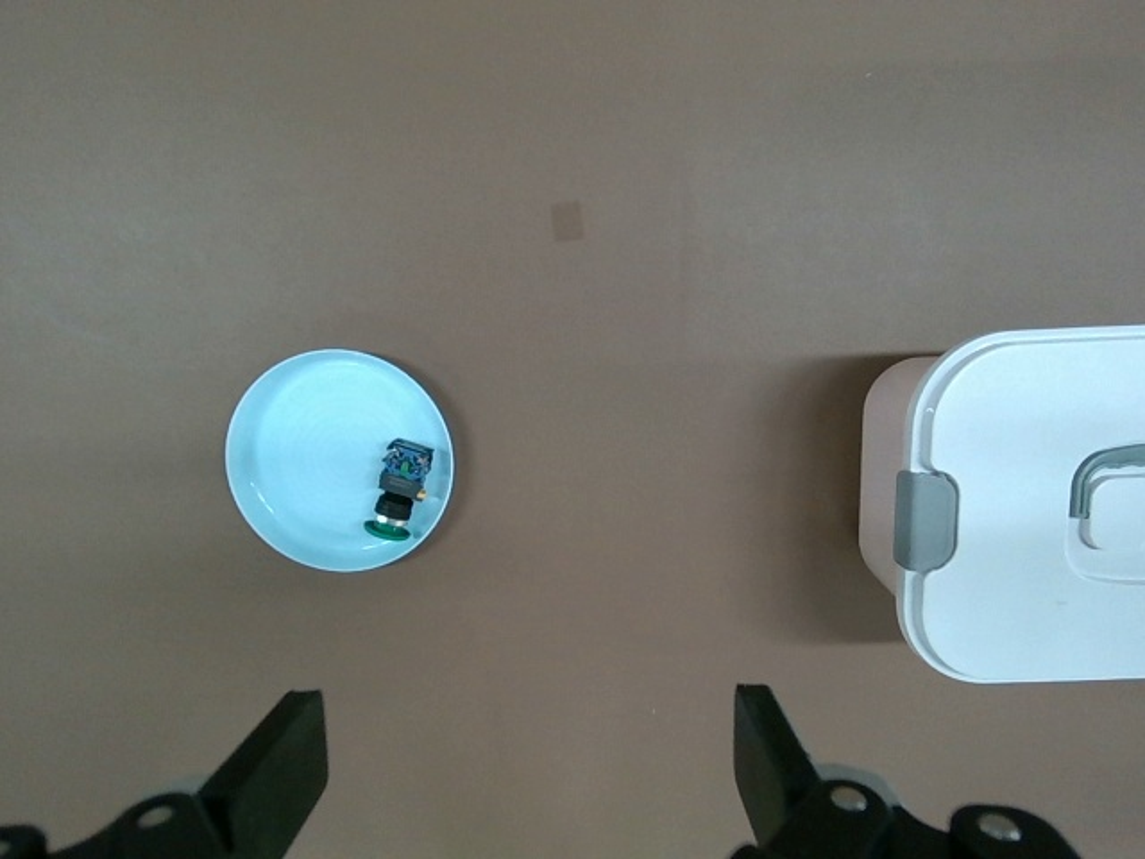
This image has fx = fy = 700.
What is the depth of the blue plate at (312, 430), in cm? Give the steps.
Real size ~ 18.5 cm
Edges: (259, 380), (421, 542)
Size in the image = sqrt((421 - 259)**2 + (542 - 380)**2) = 229 px
Distance = focal length * real size / size in the image = 700 * 18.5 / 229 = 56.6 cm
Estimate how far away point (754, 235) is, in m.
0.56
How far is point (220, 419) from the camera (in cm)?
57.4
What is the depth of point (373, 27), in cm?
53.1
